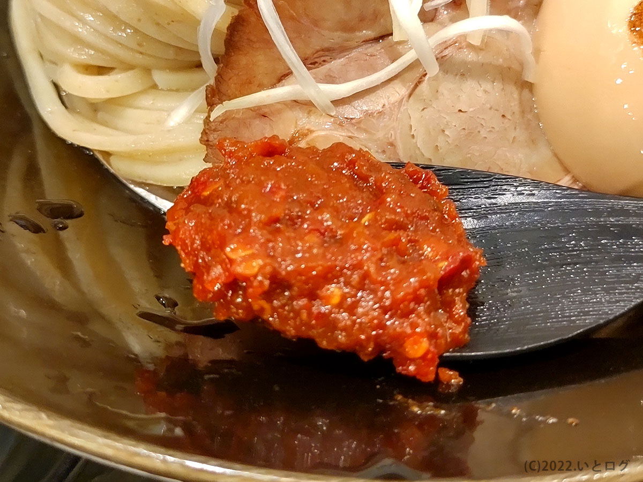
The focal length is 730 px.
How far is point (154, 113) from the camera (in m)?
0.132
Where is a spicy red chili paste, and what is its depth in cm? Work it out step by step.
Pixel: (329, 250)
Edges: (177, 198), (465, 299)
Size in pixels = sqrt((465 - 177)^2 + (299 - 198)^2) = 305 px
Actual size: about 3.8 cm
Depth = focal length * actual size / size in pixels = 730 * 3.8 / 305 = 9.1 cm
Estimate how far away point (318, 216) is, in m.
0.091
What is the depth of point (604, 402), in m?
0.091
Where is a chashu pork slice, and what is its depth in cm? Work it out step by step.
Pixel: (418, 108)
Edges: (207, 121), (531, 105)
Size in pixels = sqrt((531 - 207)^2 + (121 - 105)^2) = 324 px
Actual size: about 5.0 cm
Depth = focal length * actual size / size in pixels = 730 * 5.0 / 324 = 11.3 cm
